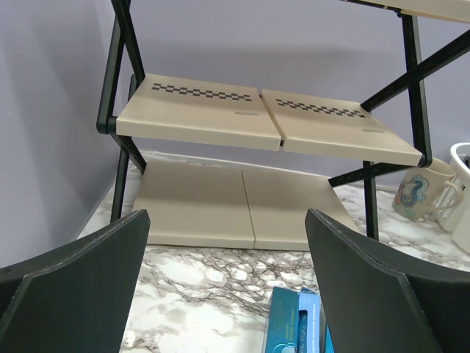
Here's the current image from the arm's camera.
The range from the camera to the teal carton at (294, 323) is 38.4 centimetres.
Measured sideways from the fingers, the position of the teal carton is 8.3 centimetres to the right.
